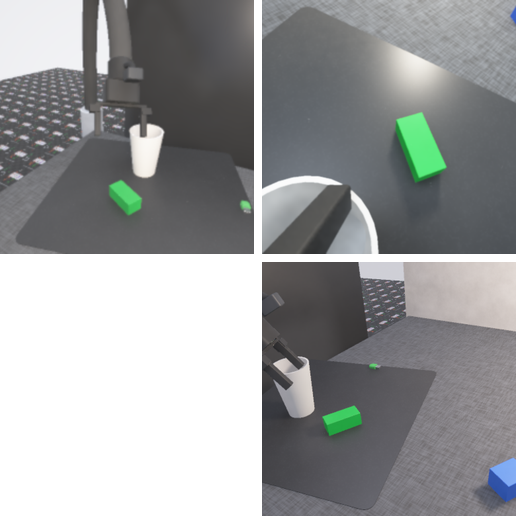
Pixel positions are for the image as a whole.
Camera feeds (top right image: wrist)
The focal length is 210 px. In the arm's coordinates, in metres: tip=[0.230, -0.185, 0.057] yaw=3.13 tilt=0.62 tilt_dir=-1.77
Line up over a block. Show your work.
Block: at (419, 147)
Spot straight below the gripper: (410, 211)
Error right in the image: about 0.005 m
Error up in the image: about 0.063 m
Image right, in the arm's axes = (cos(yaw), sin(yaw)) = (cos(3.13), sin(3.13)) = (-1.000, 0.012)
Image up, in the arm's axes = (-sin(yaw), cos(yaw)) = (-0.012, -1.000)
Move = error right * image right + error up * image up = 0.005 * (-1.000, 0.012) + 0.063 * (-0.012, -1.000) = (-0.006, -0.063) m
Goal = tip + move = (0.230, -0.185) + (-0.006, -0.063) = (0.224, -0.248) m
Distance to move = sqrt((-0.006)^2 + (-0.063)^2) = 0.063 m
Lined up before moving (within 0.02 m)? 0.063 >= 0.02, so no
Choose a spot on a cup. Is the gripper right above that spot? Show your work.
Cup: at (290, 203)
Spot straight below the gripper: (410, 211)
Error right in the image: about -0.088 m
Error up in the image: about -0.002 m
Image right, in the arm's axes = (cos(yaw), sin(yaw)) = (cos(3.13), sin(3.13)) = (-1.000, 0.012)
Image up, in the arm's axes = (-sin(yaw), cos(yaw)) = (-0.012, -1.000)
Move = error right * image right + error up * image up = -0.088 * (-1.000, 0.012) + (-0.002) * (-0.012, -1.000) = (0.088, 0.001) m
Goal = tip + move = (0.230, -0.185) + (0.088, 0.001) = (0.318, -0.184) m
Distance to move = sqrt(0.088^2 + 0.001^2) = 0.088 m
Lined up (within 0.02 m)? 0.088 >= 0.02, so no
